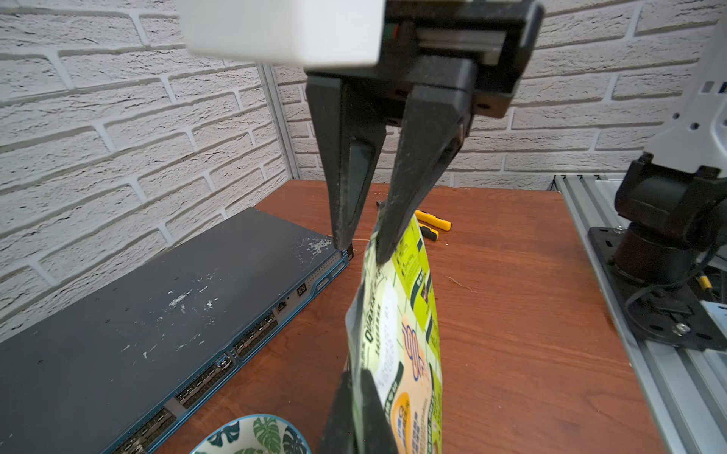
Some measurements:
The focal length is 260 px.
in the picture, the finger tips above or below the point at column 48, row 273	Below.
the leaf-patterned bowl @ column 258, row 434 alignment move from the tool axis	86 millimetres left, 156 millimetres down.
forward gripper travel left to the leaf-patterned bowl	62 millimetres.
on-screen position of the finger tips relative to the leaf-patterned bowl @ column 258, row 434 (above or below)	Above.
